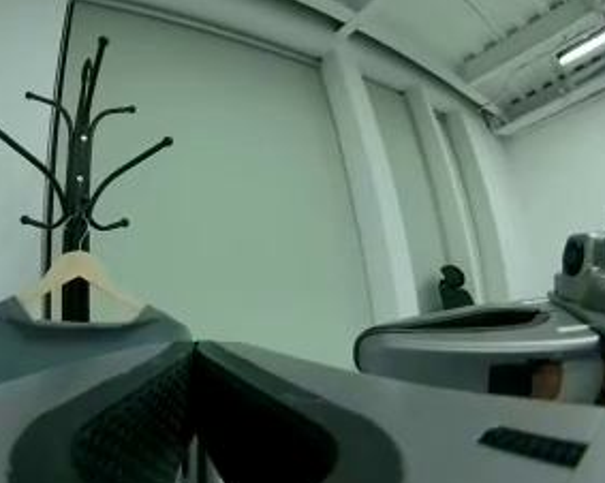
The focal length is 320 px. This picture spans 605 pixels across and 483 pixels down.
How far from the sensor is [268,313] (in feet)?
4.666

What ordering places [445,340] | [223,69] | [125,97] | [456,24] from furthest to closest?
[456,24] → [223,69] → [125,97] → [445,340]

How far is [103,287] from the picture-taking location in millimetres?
500

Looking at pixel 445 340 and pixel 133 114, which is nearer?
pixel 445 340

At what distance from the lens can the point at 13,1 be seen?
2.238 feet

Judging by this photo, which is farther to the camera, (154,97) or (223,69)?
(223,69)

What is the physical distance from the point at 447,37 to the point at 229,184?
246.8 cm

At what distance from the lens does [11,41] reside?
695mm

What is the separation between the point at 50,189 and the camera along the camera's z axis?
33.83 inches

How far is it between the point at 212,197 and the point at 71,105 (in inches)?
27.75

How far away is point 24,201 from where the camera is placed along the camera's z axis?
75.0 cm

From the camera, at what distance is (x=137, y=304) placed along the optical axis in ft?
1.766

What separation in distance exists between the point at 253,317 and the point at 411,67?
8.040 feet

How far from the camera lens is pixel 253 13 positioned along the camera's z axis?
4.904 feet

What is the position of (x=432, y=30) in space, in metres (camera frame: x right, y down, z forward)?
(1.187, -1.657, 2.402)

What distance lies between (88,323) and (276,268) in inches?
41.60

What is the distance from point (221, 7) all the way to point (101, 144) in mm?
1019

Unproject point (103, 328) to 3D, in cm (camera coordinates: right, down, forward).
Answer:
(-32.2, 16.1, 47.5)

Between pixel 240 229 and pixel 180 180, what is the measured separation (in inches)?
13.37

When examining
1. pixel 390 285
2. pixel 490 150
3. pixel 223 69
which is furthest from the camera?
pixel 490 150

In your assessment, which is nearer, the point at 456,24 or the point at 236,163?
the point at 236,163

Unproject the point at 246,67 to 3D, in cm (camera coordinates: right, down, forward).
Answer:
(-26.5, -96.1, 161.1)

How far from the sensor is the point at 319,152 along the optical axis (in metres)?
1.849
